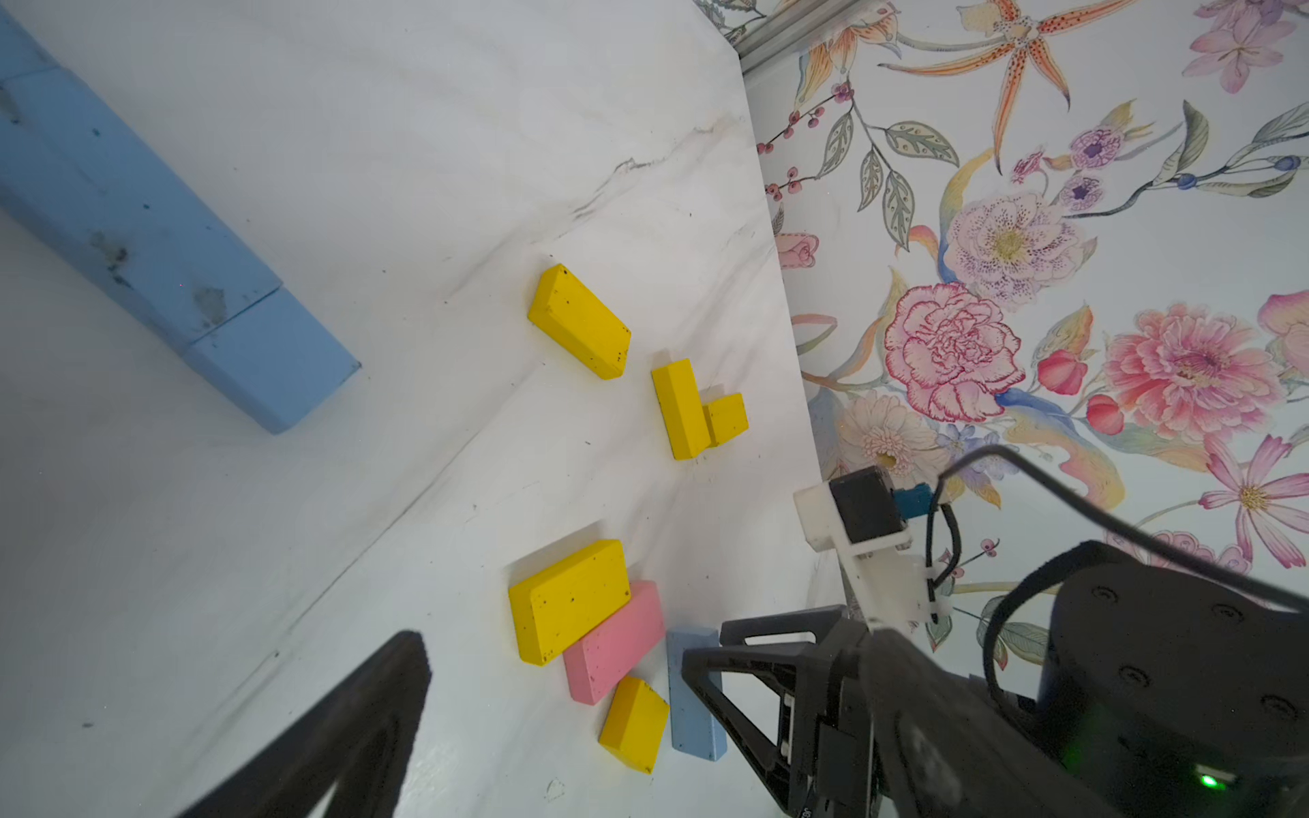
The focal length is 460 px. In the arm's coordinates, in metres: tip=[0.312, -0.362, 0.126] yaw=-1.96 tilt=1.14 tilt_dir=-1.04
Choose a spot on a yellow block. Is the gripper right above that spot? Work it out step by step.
Yellow block: pixel (570, 598)
Where the gripper would land: (391, 623)
Gap right in the picture ~ 0.069 m
Gap up in the picture ~ 0.005 m
Picture right, in the arm's axes = (cos(yaw), sin(yaw)) = (cos(-1.96), sin(-1.96)) = (-0.379, -0.925)
Picture up, in the arm's axes = (-sin(yaw), cos(yaw)) = (0.925, -0.379)
Move = gap right * picture right + gap up * picture up = 0.069 * (-0.379, -0.925) + 0.005 * (0.925, -0.379) = (-0.022, -0.066) m
Goal = tip + move = (0.312, -0.362) + (-0.022, -0.066) = (0.290, -0.428) m
Distance to move = sqrt((-0.022)**2 + (-0.066)**2) = 0.070 m
Lined up (within 0.02 m)? 0.070 >= 0.02, so no
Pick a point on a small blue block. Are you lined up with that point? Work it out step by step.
Small blue block: pixel (275, 362)
Where the gripper would land: (391, 623)
Gap right in the picture ~ -0.054 m
Gap up in the picture ~ 0.070 m
Picture right, in the arm's axes = (cos(yaw), sin(yaw)) = (cos(-1.96), sin(-1.96)) = (-0.379, -0.925)
Picture up, in the arm's axes = (-sin(yaw), cos(yaw)) = (0.925, -0.379)
Move = gap right * picture right + gap up * picture up = -0.054 * (-0.379, -0.925) + 0.070 * (0.925, -0.379) = (0.085, 0.023) m
Goal = tip + move = (0.312, -0.362) + (0.085, 0.023) = (0.397, -0.339) m
Distance to move = sqrt(0.085**2 + 0.023**2) = 0.088 m
Lined up (within 0.02 m)? 0.088 >= 0.02, so no
